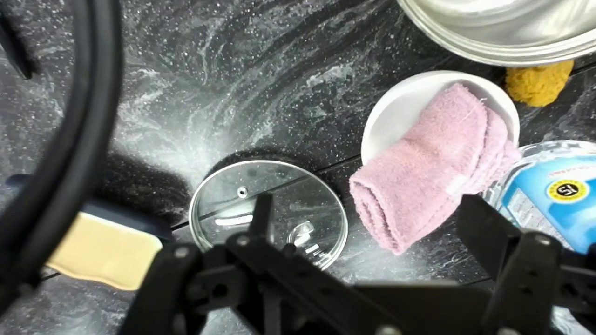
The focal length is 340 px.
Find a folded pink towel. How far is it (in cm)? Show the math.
Location: (418, 171)
Edges: (362, 221), (497, 114)
Apparent size = √((497 − 362)² + (221 − 114)²) = 172 px
Actual size ≈ 13.3 cm
Distance = focal length × actual size ÷ apparent size = 340 × 13.3 ÷ 172 = 26.3 cm
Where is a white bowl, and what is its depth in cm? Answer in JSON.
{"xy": [391, 116], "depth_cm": 28.9}
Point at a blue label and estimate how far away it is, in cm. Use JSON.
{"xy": [558, 199], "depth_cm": 25.6}
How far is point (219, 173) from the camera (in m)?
0.346
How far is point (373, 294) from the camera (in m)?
0.090
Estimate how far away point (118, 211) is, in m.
0.329
